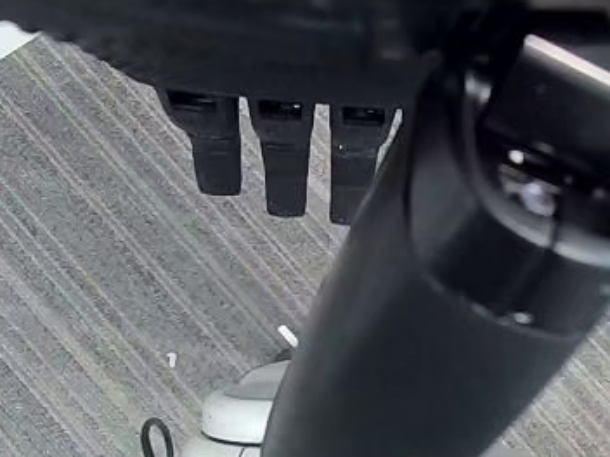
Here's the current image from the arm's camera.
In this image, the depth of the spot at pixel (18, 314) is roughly 63.2 centimeters.
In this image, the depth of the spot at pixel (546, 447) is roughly 59.7 centimeters.
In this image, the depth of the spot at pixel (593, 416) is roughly 60.2 centimeters.
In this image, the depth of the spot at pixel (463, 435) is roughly 7.3 centimeters.
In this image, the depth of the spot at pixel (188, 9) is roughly 5.5 centimeters.
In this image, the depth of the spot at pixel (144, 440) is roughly 61.2 centimeters.
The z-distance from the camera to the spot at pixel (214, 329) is 63.2 centimeters.
